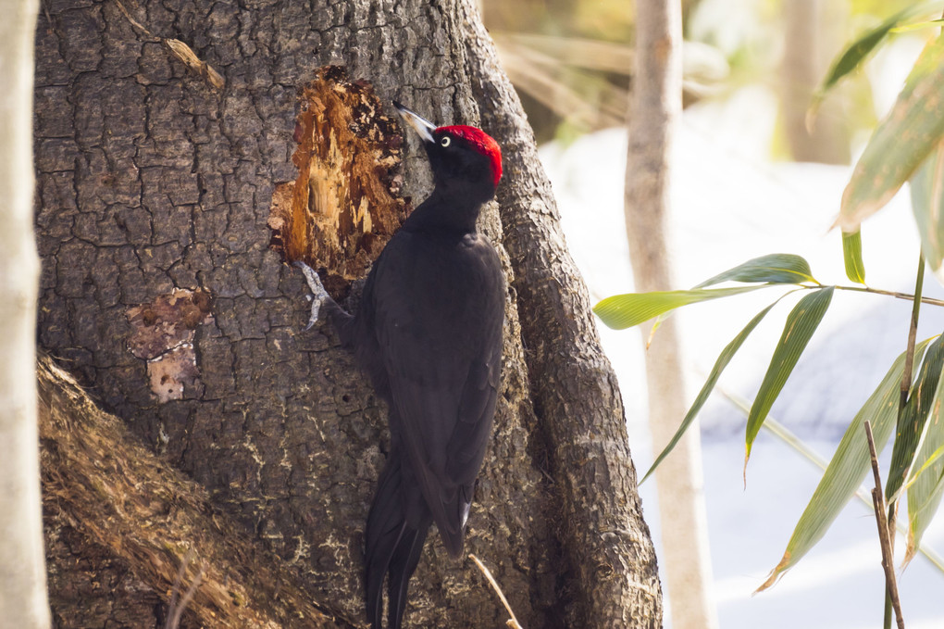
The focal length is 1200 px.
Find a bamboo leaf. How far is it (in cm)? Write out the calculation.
Location: (846, 468)
Opposite edges: (761, 590), (927, 339)
Size in pixels = sqrt((927 - 761)^2 + (590 - 339)^2) = 301 px
Physical size: about 22.7 cm
Distance = focal length * physical size / size in pixels = 1200 * 22.7 / 301 = 90.5 cm
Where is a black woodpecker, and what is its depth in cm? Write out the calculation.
Location: (430, 358)
Opposite edges: (396, 626), (453, 128)
Size in pixels = sqrt((453 - 396)^2 + (626 - 128)^2) = 501 px
Physical size: about 43.2 cm
Distance = focal length * physical size / size in pixels = 1200 * 43.2 / 501 = 103.5 cm
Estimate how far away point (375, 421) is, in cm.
103.9
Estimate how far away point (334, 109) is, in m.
1.064
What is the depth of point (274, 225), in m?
1.034
